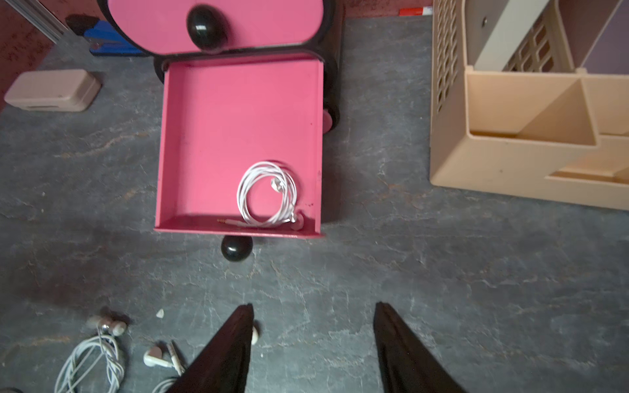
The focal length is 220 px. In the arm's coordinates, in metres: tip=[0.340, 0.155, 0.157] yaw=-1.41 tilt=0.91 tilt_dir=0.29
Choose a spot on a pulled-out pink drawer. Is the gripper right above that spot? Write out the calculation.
Pulled-out pink drawer: at (221, 136)
Where the gripper would land: (334, 309)
Error right in the picture ≈ -0.115 m
Error up in the picture ≈ 0.164 m
Picture right, in the arm's axes = (cos(yaw), sin(yaw)) = (cos(-1.41), sin(-1.41)) = (0.160, -0.987)
Picture up, in the arm's axes = (-sin(yaw), cos(yaw)) = (0.987, 0.160)
Move = error right × picture right + error up × picture up = -0.115 × (0.160, -0.987) + 0.164 × (0.987, 0.160) = (0.143, 0.140) m
New position = tip + move = (0.340, 0.155) + (0.143, 0.140) = (0.483, 0.295) m
Length of the move = √(0.143² + 0.140²) = 0.200 m
Lined up (within 0.02 m)? 0.200 ≥ 0.02, so no
